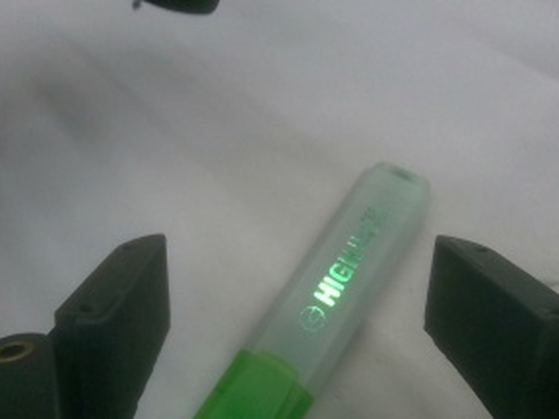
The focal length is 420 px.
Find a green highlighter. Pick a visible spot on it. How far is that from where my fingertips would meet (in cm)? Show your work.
Where the fingertips would meet: at (292, 257), depth ≈ 11.2 cm
Green highlighter: at (340, 311), depth ≈ 11.8 cm
Ahead = object depth − fingertip depth = 11.8 − 11.2 = 0.6 cm
Right of the fingertips ≈ 1.4 cm
Down from the fingertips ≈ 1.5 cm
Total distance = √(ahead² + right² + down²) = √(0.6² + 1.4² + 1.5²) = 2.1 cm
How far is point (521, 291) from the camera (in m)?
0.071
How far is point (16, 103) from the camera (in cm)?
19.5
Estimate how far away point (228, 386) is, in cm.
10.9
